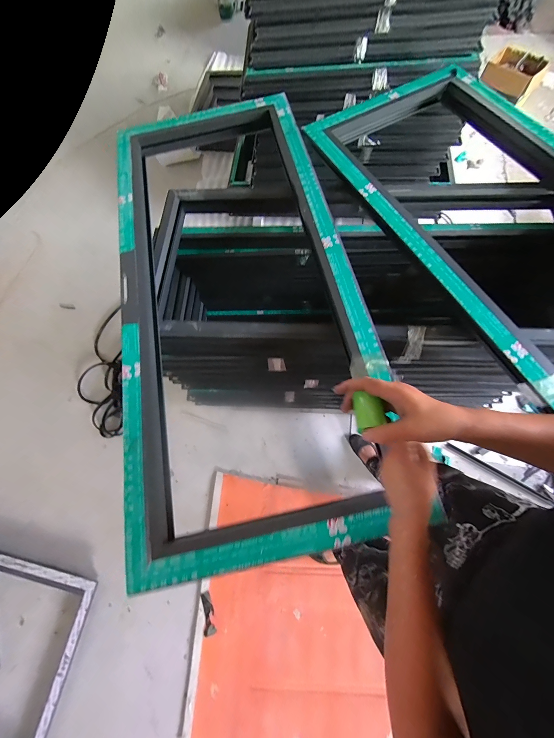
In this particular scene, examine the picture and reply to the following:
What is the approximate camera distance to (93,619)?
111.0 centimetres

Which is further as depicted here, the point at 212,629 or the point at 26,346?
the point at 26,346

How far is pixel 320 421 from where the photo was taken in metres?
1.36

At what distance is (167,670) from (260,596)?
0.49 meters

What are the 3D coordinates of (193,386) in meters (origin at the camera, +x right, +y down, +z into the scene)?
(-0.376, 0.081, 1.183)

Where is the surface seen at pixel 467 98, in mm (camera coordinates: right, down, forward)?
(613, -870, 840)

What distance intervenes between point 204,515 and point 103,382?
3.101ft

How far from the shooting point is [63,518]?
126.4cm

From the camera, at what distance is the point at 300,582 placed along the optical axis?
1.14m

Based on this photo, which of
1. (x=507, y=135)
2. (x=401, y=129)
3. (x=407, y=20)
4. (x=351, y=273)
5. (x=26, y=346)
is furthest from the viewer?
(x=26, y=346)

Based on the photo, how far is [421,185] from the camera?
1464 millimetres

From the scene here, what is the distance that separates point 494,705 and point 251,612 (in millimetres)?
1176

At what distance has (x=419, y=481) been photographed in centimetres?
36.8

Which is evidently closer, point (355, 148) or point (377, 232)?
point (377, 232)

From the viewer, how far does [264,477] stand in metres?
1.31

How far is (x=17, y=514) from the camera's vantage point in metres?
1.26

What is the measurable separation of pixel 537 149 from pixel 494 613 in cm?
108.5

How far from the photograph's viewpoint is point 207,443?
1345mm

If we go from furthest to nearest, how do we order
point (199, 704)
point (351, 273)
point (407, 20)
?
point (199, 704)
point (407, 20)
point (351, 273)

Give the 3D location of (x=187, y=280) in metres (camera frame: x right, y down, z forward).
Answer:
(-0.367, -0.362, 1.067)

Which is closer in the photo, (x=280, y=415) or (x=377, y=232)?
(x=377, y=232)

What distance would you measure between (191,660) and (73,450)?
108.2 centimetres

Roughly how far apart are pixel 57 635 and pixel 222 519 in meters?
0.82
